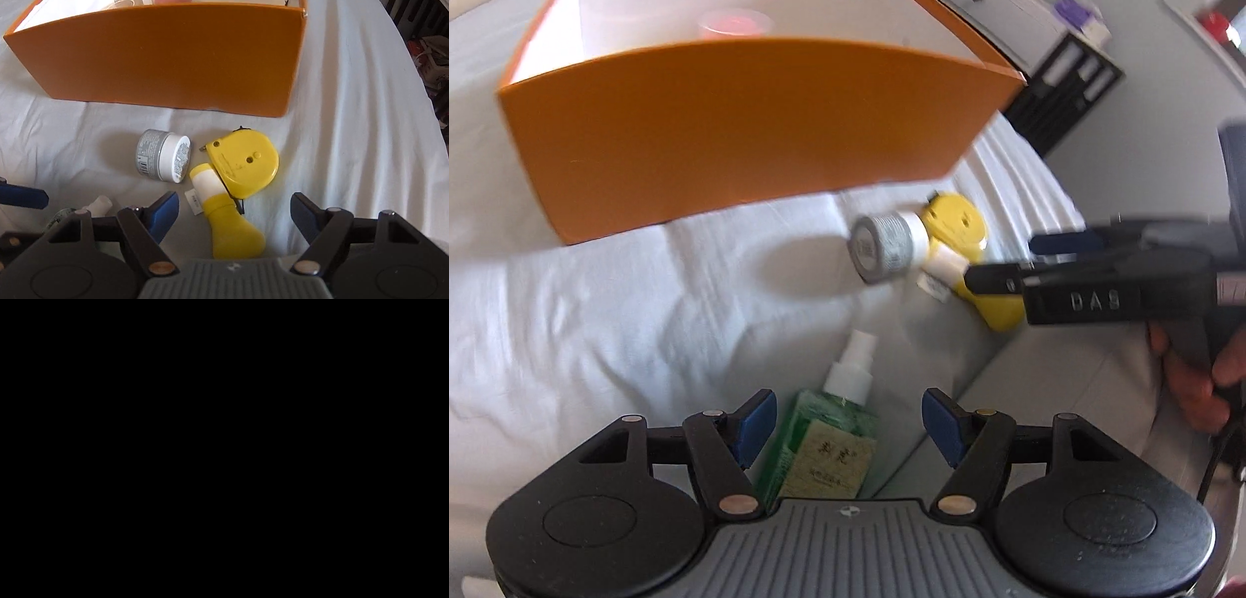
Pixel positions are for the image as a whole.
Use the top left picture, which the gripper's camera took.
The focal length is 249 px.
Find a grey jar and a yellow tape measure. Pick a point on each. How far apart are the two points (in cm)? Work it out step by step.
Grey jar: at (163, 154), depth ≈ 17.4 cm
Yellow tape measure: at (242, 163), depth ≈ 18.5 cm
Difference in the image plane ≈ 5.8 cm
Depth difference = 18.5 - 17.4 = 1.1 cm
Total distance = √(difference in the image plane² + depth difference²) = √(5.8² + 1.1²) = 5.9 cm
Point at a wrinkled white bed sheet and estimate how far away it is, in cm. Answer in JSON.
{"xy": [354, 113], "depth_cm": 22.3}
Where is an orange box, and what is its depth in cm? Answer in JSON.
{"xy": [173, 56], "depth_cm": 16.9}
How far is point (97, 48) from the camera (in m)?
0.165
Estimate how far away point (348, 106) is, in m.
0.227
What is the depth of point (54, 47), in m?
0.164
